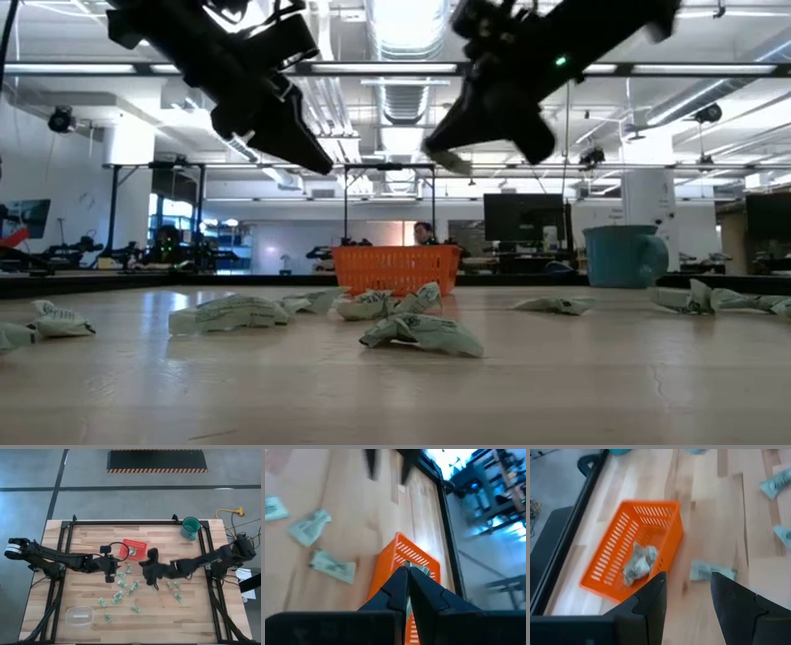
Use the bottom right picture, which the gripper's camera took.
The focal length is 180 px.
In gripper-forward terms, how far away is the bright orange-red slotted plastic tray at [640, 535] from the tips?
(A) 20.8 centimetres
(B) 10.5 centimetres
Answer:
A
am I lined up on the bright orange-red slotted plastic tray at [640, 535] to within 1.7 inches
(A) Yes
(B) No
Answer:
B
